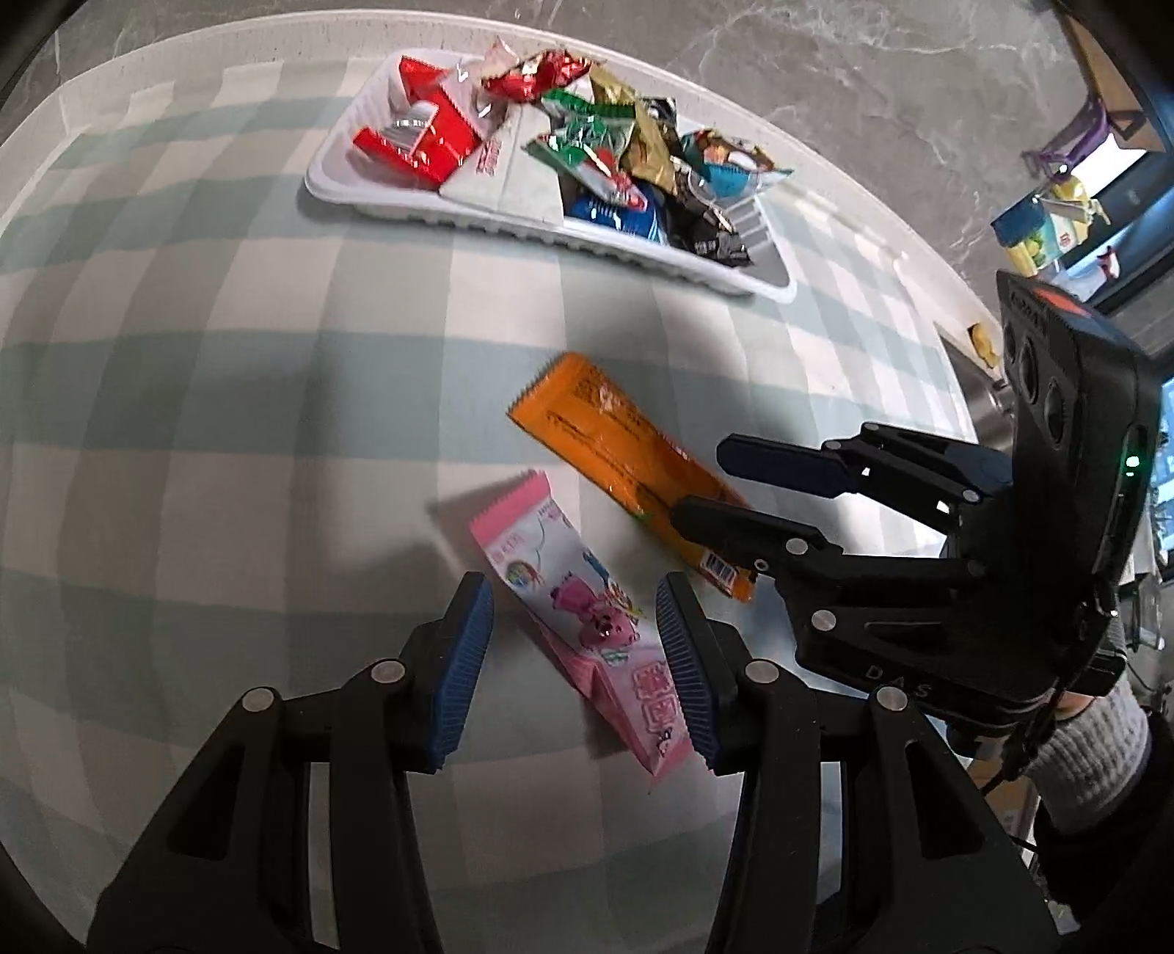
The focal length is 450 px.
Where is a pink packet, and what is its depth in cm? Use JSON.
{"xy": [605, 641], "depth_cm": 13.2}
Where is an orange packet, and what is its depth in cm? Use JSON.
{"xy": [572, 409], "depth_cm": 17.1}
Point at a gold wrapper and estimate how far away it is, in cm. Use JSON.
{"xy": [650, 160], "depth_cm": 19.0}
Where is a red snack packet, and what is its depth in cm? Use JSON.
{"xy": [519, 87], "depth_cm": 16.2}
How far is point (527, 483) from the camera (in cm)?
15.1
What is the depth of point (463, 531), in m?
0.15
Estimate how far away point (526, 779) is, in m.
0.13
